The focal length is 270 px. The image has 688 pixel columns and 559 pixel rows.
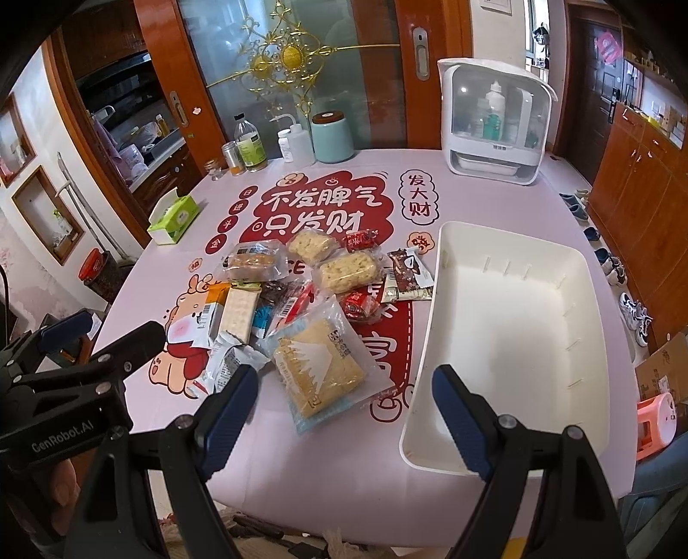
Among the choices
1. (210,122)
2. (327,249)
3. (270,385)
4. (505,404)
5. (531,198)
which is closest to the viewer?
(505,404)

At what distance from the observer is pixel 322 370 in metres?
0.312

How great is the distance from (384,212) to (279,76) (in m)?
0.544

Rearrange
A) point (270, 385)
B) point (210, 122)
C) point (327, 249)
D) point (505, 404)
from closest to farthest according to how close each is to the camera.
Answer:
point (505, 404) < point (270, 385) < point (327, 249) < point (210, 122)

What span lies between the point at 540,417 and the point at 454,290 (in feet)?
0.757

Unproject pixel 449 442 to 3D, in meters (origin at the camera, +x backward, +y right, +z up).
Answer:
(-0.259, 0.124, -0.174)

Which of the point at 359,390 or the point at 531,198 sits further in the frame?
the point at 531,198

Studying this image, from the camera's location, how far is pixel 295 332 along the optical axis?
0.356 metres

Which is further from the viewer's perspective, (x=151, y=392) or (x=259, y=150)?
(x=259, y=150)

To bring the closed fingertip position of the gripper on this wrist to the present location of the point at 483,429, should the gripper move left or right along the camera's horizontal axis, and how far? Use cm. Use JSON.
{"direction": "right", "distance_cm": 4.4}

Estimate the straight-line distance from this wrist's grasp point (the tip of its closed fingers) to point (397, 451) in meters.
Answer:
0.211

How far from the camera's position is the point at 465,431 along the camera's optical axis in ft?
0.253

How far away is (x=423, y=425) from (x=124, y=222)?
1628 mm

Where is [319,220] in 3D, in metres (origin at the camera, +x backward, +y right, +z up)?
(-0.525, -0.052, 0.155)

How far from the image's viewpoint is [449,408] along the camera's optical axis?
0.092 meters

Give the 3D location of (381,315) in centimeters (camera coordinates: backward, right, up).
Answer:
(-37.9, 5.4, -2.9)

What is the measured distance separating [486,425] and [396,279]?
321 millimetres

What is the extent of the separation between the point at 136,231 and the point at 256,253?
1291mm

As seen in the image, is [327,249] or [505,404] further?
[327,249]

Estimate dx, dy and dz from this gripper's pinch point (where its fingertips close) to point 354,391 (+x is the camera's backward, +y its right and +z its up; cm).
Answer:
(-17.7, 1.1, -8.0)

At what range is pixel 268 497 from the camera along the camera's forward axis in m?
0.249

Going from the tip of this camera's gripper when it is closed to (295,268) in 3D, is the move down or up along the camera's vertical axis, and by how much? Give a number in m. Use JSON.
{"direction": "up", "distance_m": 0.085}

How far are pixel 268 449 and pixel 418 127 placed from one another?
0.833 m

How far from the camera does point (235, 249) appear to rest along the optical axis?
1.385 ft

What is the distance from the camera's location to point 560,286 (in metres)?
0.331

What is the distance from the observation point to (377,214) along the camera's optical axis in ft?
1.672

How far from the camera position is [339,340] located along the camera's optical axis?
1.087 ft
